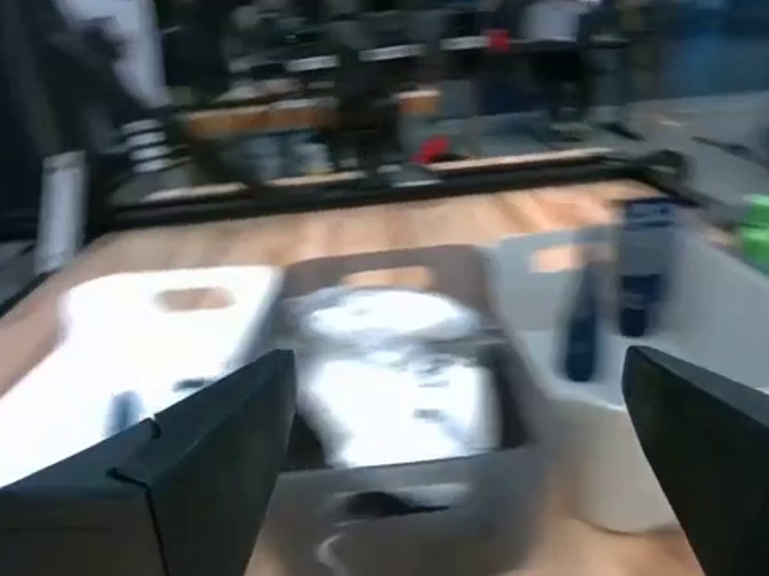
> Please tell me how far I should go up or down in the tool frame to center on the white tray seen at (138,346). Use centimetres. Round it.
11 cm down.
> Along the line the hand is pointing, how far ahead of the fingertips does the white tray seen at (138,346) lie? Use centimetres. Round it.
About 23 cm.
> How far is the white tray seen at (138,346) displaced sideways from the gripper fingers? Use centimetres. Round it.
21 cm to the left.
